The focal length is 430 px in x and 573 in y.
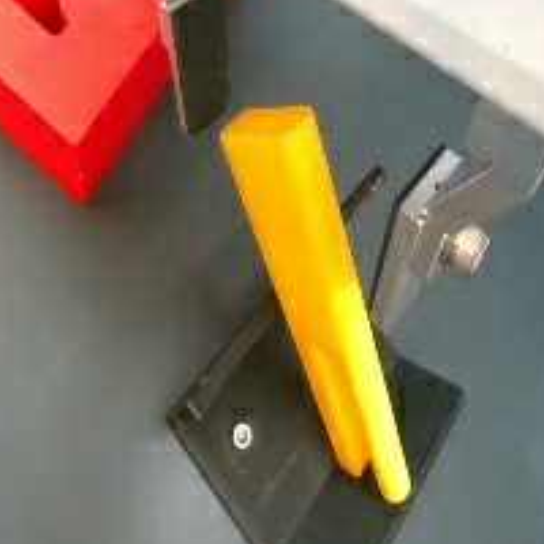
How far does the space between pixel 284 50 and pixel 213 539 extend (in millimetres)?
233

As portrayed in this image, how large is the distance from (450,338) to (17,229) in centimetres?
26.3

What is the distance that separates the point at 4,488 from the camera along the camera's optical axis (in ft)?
0.605

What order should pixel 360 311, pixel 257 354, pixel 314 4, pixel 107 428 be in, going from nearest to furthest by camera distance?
pixel 360 311, pixel 107 428, pixel 257 354, pixel 314 4

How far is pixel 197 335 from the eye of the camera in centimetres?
22.8

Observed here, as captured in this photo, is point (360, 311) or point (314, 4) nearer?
point (360, 311)

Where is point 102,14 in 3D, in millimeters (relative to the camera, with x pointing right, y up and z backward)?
(-79, 90, -196)

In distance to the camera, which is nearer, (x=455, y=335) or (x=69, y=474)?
(x=69, y=474)

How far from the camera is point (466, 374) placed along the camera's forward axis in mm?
283

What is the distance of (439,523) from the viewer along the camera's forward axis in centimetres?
25.2

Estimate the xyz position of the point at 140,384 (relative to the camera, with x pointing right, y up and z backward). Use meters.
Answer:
(-0.067, -0.043, -0.213)

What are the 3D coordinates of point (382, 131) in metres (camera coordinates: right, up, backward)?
(0.079, 0.075, -0.305)

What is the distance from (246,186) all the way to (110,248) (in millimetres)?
105

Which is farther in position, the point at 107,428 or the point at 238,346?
the point at 107,428

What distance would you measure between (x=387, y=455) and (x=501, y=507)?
134 mm

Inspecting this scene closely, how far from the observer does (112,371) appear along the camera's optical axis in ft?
0.690

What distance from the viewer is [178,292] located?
230 mm

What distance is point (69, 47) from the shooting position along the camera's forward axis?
0.615ft

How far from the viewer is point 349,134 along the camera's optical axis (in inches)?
11.59

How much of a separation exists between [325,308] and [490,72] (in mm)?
98

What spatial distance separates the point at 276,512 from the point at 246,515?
16 millimetres

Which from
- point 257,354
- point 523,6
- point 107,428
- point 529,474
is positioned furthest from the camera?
point 529,474

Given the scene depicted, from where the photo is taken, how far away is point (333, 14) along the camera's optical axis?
0.315 meters
